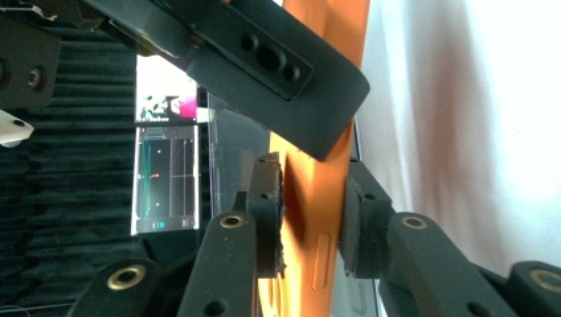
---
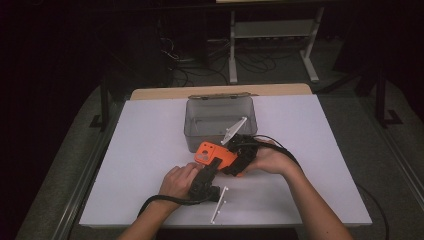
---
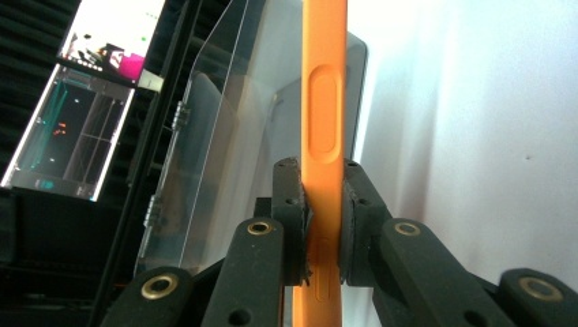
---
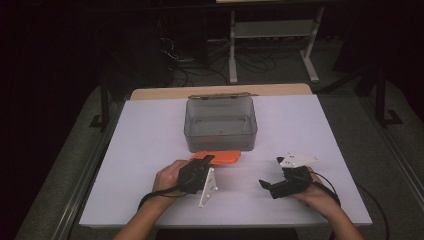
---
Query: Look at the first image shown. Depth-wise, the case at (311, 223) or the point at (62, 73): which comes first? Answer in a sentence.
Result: Between the point at (62, 73) and the case at (311, 223), the nearer to the camera turns out to be the case at (311, 223).
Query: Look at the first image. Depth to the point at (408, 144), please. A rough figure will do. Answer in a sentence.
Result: Relative to the camera, the point at (408, 144) sits at a depth of 15 cm.
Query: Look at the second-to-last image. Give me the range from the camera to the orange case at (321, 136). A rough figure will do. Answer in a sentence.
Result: The orange case at (321, 136) has a depth from the camera of 9 cm.
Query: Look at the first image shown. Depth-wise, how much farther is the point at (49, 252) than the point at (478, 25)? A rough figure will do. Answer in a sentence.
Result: How much farther the point at (49, 252) is than the point at (478, 25) from the camera: 148 cm.
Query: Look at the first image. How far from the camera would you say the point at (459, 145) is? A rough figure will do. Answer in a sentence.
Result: Relative to the camera, the point at (459, 145) sits at a depth of 12 cm.
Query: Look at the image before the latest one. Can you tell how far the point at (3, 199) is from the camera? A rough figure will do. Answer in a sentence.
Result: The point at (3, 199) is at a depth of 136 cm.
